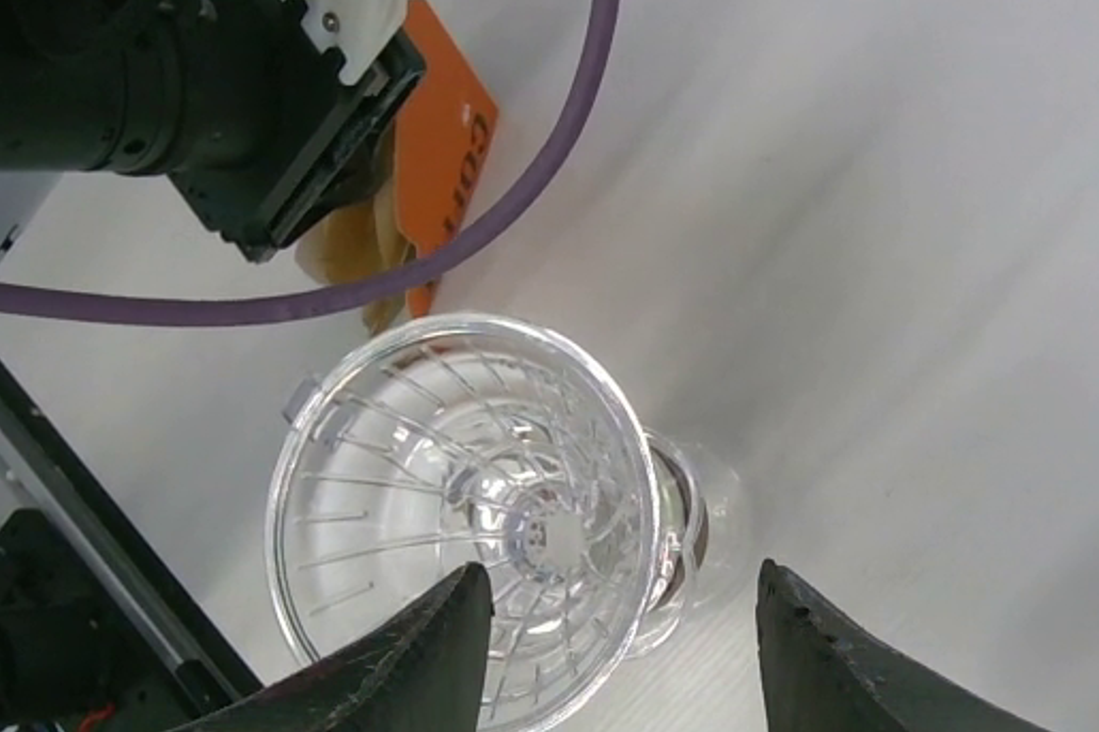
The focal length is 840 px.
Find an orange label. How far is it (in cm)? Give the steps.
Position in the image: (447, 120)
Endpoints: (436, 245), (454, 43)
Apparent span = √((454 - 436)² + (245 - 43)²) = 203 px
Physical span ≈ 8.9 cm
Depth = focal length × physical span / apparent span = 840 × 8.9 / 203 = 36.8 cm
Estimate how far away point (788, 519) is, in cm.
38.4
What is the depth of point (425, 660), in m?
0.101
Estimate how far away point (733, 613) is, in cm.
38.8
